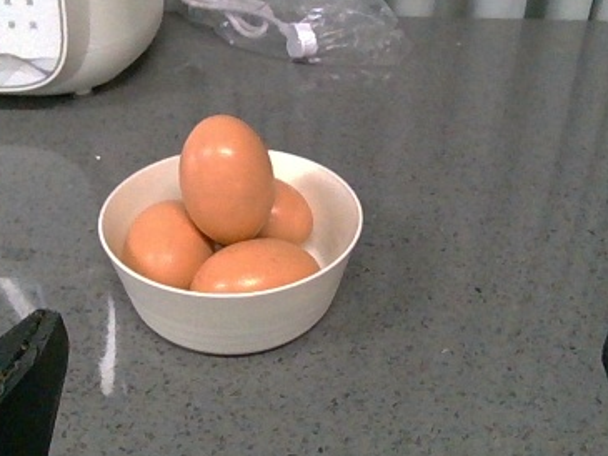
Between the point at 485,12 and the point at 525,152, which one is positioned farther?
the point at 485,12

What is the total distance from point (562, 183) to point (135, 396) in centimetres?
29.0

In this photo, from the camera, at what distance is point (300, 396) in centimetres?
27.5

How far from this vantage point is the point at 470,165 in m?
0.438

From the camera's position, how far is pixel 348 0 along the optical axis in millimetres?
573

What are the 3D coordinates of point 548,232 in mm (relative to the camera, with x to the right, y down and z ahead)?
(136, 2, 377)

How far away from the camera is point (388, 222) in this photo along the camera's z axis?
1.248 feet

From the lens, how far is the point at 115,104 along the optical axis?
0.504 meters

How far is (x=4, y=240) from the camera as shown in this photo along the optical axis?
35.7 cm

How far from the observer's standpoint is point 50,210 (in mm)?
381

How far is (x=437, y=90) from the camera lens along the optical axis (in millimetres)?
543

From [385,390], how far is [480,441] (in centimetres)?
4.1

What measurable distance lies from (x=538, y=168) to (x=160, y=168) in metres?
0.248

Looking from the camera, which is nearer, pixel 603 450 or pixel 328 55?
pixel 603 450

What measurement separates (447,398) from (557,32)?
0.517 metres

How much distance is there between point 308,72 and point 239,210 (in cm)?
30.6

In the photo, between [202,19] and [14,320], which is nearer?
[14,320]

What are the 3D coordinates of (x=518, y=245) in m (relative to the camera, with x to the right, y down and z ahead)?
(0.116, 0.009, 0.366)

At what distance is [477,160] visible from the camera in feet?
1.460

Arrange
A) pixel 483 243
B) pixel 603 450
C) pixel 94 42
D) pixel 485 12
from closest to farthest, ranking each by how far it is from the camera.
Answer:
pixel 603 450
pixel 483 243
pixel 94 42
pixel 485 12

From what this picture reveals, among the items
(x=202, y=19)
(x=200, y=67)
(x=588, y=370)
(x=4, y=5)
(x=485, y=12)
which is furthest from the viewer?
(x=485, y=12)

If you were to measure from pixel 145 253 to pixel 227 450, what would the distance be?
0.301ft

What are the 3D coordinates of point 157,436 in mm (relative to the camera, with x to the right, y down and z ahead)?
(-56, 80, 257)
